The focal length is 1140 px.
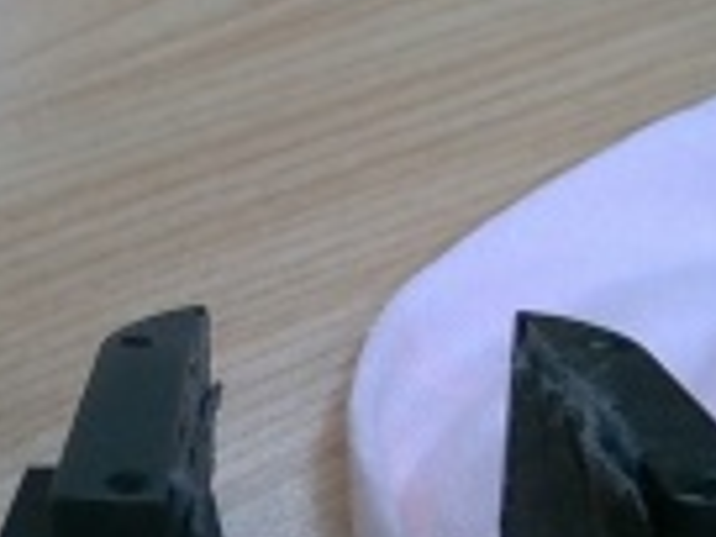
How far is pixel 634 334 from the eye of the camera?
0.146 meters

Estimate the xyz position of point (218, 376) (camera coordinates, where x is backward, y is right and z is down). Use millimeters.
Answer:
(-132, -16, 13)

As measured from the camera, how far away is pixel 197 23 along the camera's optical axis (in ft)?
0.550

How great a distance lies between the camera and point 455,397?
0.436 feet

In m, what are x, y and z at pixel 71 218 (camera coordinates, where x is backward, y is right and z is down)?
(-0.140, -0.036, -0.006)

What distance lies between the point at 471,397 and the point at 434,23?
73 millimetres

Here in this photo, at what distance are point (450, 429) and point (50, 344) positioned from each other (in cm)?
4.7

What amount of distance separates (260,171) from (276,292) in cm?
2.0

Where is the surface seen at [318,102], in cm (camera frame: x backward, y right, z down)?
(-16.5, -0.6, -2.3)

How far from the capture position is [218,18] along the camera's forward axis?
0.170 meters

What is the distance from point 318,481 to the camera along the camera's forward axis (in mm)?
128

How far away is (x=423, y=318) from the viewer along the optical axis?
5.64 inches

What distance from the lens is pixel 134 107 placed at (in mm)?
154

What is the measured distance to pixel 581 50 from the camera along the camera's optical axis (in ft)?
0.626

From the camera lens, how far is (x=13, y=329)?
12.8 cm
